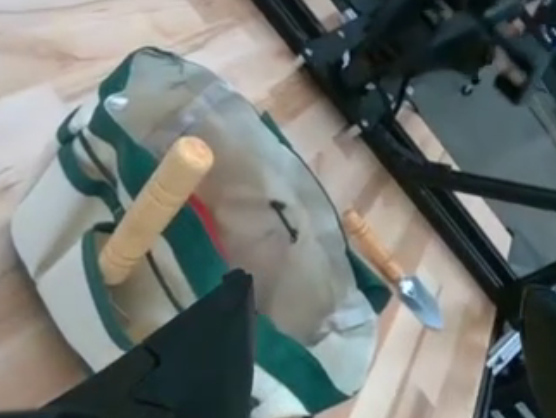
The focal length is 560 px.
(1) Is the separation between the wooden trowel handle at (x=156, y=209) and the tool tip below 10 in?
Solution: yep
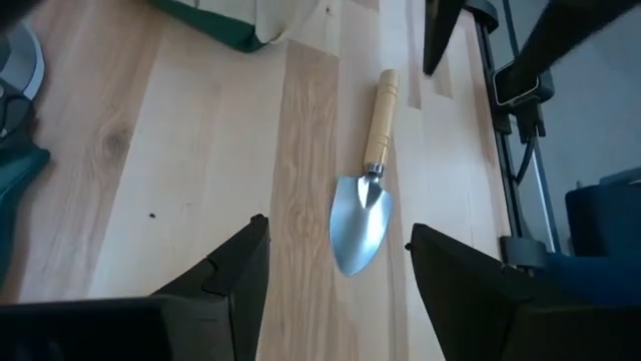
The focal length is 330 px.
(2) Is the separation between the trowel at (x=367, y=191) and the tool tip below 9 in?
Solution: yep
